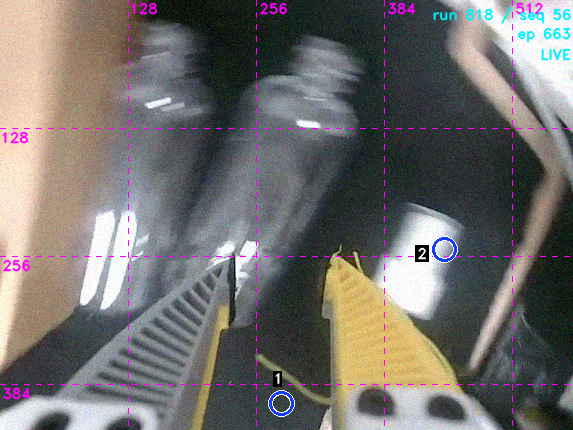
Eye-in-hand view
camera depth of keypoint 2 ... 18.9 cm
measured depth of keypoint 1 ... 20.8 cm
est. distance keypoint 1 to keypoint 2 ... 10.8 cm
